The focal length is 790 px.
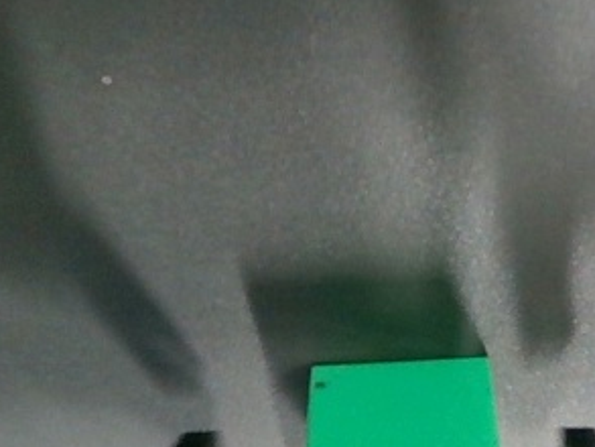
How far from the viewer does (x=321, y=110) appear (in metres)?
0.110

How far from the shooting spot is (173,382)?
0.525ft

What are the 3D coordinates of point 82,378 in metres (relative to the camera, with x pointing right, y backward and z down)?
(-0.040, -0.161, 0.030)

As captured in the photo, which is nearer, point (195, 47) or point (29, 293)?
point (195, 47)

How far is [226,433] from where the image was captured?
0.568ft

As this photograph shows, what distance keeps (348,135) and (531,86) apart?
0.088 ft

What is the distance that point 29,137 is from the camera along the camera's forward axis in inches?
4.67

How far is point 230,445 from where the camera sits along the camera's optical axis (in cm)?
17.6

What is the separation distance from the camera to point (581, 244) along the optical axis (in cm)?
12.5

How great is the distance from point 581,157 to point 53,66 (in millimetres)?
74

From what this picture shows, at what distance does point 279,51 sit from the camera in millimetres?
104

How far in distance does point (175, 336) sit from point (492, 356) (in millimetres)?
59

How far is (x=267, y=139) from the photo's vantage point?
115 mm

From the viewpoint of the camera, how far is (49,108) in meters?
0.114

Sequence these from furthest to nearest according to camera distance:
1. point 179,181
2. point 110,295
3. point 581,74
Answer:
point 110,295 > point 179,181 > point 581,74

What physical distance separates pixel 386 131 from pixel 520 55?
22 mm

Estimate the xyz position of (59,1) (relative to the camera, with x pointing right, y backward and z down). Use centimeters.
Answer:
(-2.9, -10.2, -2.7)

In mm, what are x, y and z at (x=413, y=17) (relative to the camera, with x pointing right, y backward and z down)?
(15, -99, -26)

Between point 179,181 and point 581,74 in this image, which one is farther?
point 179,181

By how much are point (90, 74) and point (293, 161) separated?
0.029 meters

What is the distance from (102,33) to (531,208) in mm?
66

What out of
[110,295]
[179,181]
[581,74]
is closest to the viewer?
[581,74]
